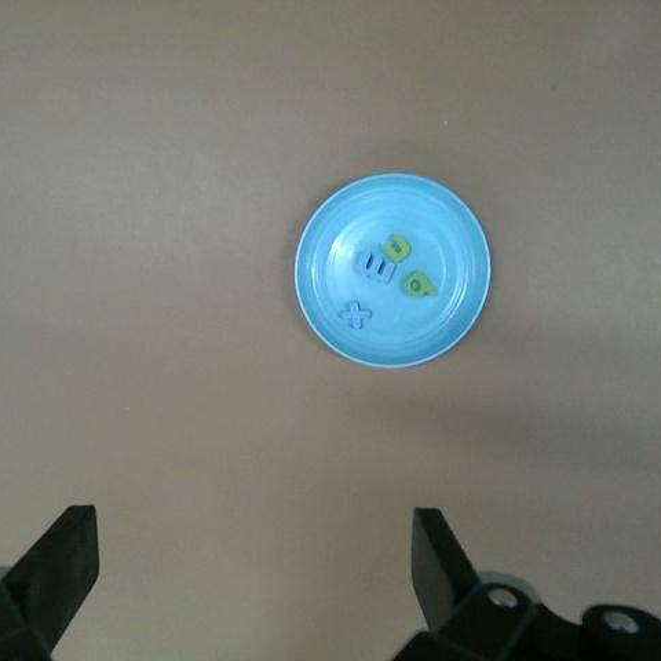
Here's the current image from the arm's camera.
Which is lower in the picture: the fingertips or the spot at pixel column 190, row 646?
the spot at pixel column 190, row 646
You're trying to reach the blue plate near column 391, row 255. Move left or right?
right
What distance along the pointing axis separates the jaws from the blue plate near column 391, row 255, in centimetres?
roughly 41.2 centimetres
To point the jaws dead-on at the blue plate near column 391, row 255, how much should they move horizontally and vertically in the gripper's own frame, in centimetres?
right by 11.9 centimetres and up by 11.2 centimetres
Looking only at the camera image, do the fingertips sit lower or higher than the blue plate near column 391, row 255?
lower
